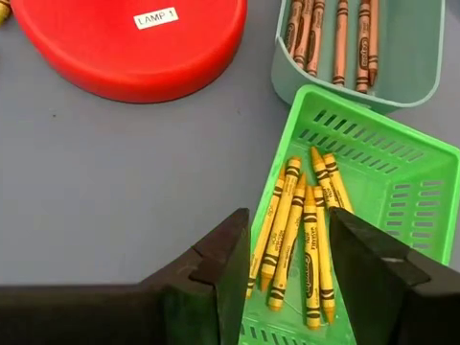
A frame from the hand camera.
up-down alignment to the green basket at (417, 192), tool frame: 3.0 centimetres down
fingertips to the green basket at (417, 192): 13.7 centimetres
